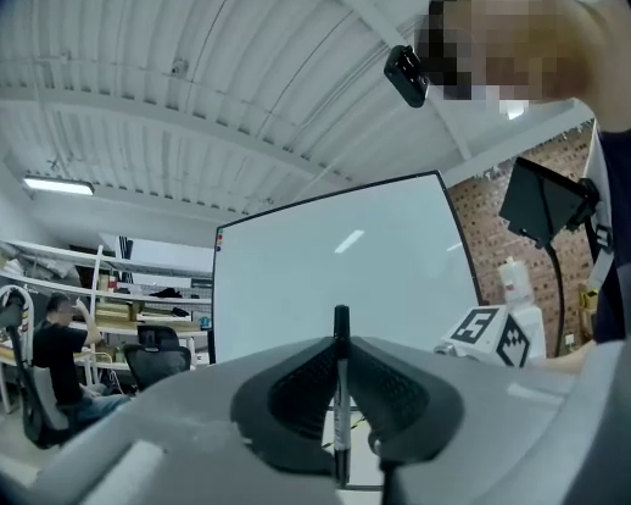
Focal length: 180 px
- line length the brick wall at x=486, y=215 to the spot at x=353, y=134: 182.7cm.
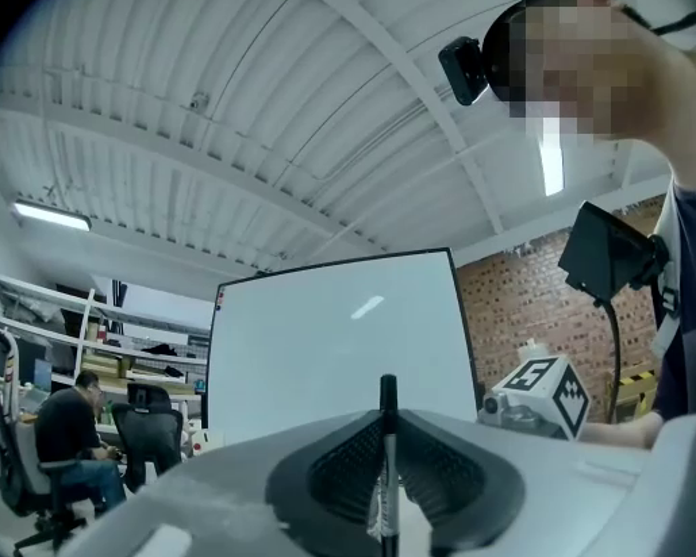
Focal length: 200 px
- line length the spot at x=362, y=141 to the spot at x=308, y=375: 166.8cm.
